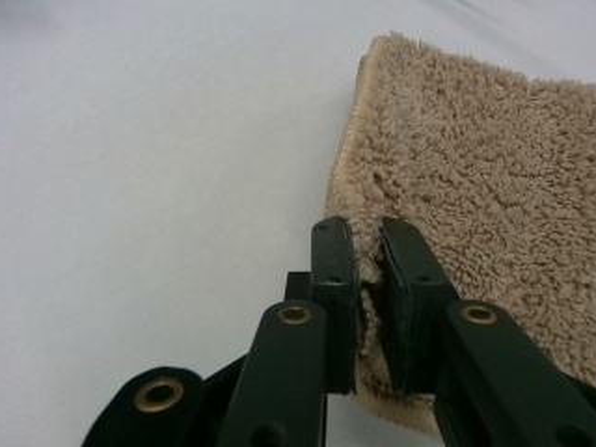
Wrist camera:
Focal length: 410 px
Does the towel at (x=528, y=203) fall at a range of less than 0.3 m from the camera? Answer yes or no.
Yes.
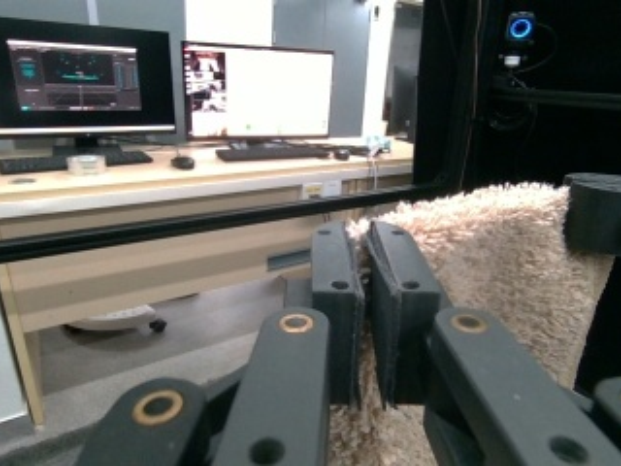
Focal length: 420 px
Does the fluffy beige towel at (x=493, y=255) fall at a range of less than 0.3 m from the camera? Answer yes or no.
Yes.
